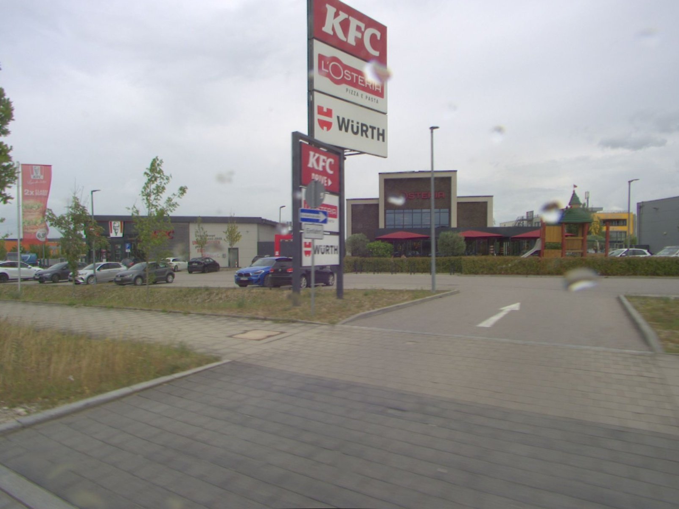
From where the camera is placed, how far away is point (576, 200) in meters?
27.4

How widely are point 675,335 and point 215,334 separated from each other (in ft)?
24.8

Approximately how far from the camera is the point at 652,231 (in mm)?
49013

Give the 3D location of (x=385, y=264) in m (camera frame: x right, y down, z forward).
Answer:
(3.52, 0.72, 31.92)

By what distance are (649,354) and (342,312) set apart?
571 cm

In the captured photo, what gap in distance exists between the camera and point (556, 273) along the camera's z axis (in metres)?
27.4

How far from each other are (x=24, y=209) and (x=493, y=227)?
35301 millimetres

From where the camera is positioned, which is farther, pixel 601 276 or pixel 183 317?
pixel 601 276

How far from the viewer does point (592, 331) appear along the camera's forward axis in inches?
295

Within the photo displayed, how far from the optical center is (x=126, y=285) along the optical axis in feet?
81.2

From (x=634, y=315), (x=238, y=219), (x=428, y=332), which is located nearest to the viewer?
(x=428, y=332)

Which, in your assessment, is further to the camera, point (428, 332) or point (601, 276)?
point (601, 276)

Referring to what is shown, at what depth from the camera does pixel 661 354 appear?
5699mm

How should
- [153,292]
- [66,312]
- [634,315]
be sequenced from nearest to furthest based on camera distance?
[634,315] → [66,312] → [153,292]

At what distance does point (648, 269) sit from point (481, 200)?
2061cm

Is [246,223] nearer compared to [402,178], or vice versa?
[402,178]

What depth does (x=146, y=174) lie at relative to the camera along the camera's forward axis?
17.4 metres

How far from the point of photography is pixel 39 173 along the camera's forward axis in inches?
827

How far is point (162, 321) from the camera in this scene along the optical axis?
363 inches

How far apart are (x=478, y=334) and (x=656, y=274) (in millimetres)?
22550

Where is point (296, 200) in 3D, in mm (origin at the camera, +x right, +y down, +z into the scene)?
(-1135, -1342, 10874)

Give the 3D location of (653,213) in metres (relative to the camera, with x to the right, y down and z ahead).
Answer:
(35.83, -4.55, 48.99)

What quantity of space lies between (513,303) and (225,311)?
804 centimetres
